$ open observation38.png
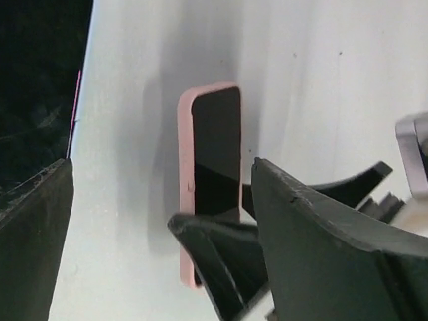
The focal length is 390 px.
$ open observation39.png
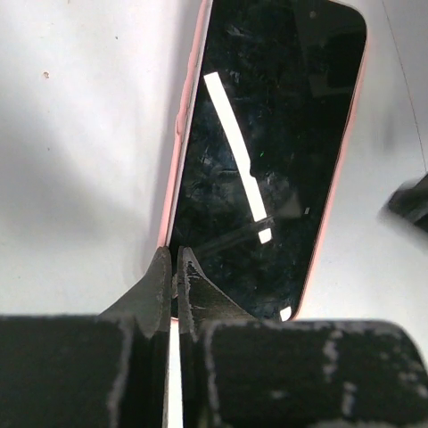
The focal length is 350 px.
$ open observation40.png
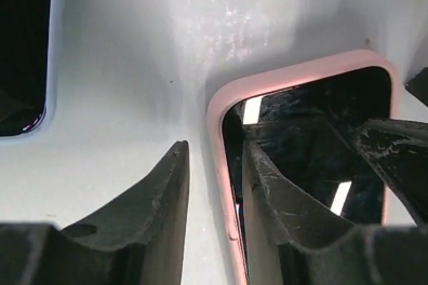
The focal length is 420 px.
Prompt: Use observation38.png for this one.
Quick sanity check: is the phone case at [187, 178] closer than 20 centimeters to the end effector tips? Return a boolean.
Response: True

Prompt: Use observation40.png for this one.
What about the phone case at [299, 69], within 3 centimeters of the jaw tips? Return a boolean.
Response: False

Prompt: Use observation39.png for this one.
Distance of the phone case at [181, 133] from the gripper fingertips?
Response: I estimate 5.0 centimeters.

